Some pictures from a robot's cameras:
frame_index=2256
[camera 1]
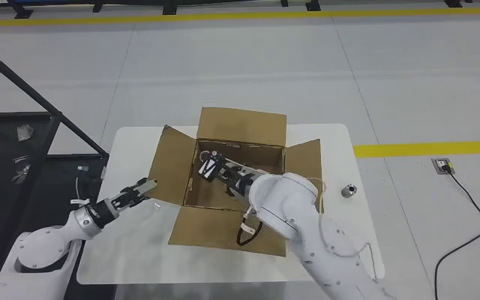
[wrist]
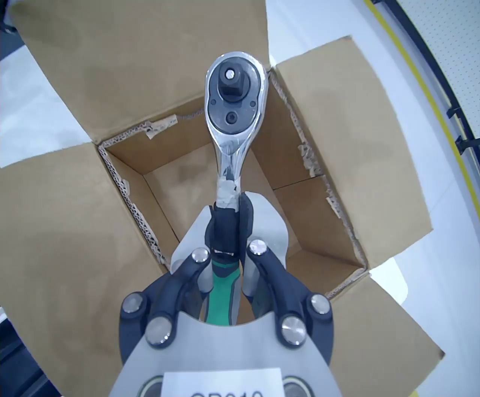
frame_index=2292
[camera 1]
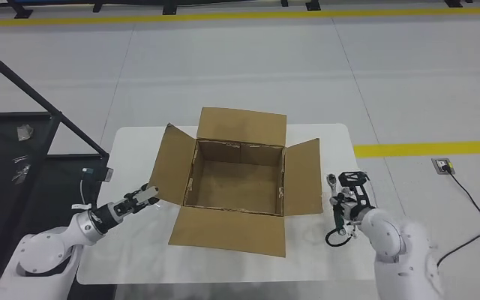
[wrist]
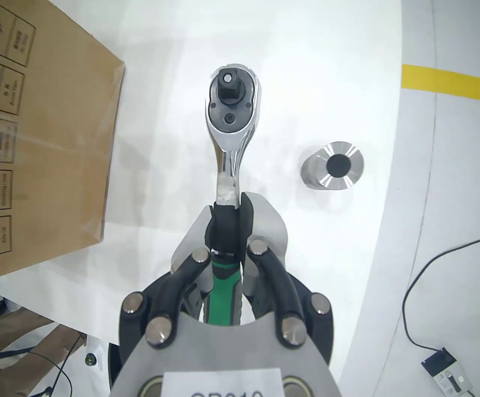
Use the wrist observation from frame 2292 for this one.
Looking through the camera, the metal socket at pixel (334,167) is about 15 cm away.
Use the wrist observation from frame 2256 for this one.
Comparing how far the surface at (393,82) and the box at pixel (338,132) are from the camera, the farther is the surface at (393,82).
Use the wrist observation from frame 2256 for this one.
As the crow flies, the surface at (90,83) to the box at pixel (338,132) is 29 cm.
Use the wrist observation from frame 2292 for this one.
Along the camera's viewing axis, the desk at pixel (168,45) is 20 cm out.
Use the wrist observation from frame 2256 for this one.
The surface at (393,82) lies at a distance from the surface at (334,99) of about 176 cm.
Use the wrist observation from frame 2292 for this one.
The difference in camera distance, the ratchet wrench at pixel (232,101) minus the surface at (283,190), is -12 cm.
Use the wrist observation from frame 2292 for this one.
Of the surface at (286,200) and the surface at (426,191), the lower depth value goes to the surface at (286,200).
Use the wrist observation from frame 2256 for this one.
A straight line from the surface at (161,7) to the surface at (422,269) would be 196 cm long.
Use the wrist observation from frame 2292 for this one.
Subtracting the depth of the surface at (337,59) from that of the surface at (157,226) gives 6 cm.
